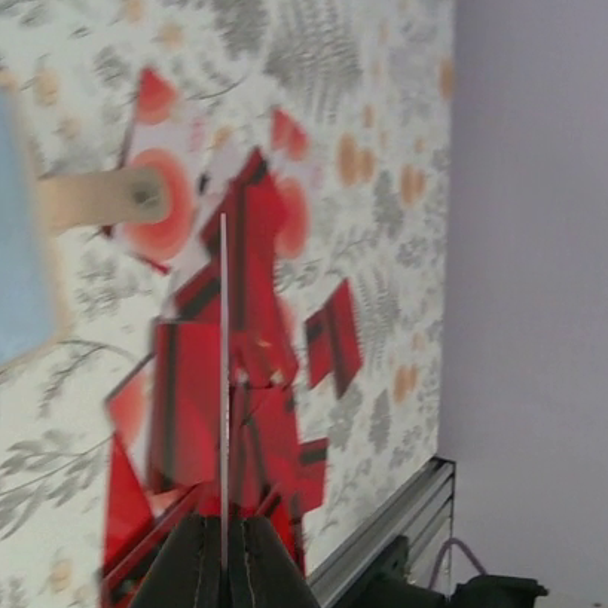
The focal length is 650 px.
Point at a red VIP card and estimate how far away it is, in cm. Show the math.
Location: (330, 324)
Edge pixels: (329, 299), (337, 394)
Span in pixels = sqrt((337 - 329)^2 + (394 - 299)^2) = 95 px
Real span ≈ 7.8 cm
Distance from the camera = focal length * real span / span in pixels = 650 * 7.8 / 95 = 53.4 cm
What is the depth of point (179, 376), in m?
0.33
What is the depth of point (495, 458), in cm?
81.0
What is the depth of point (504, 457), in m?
0.80
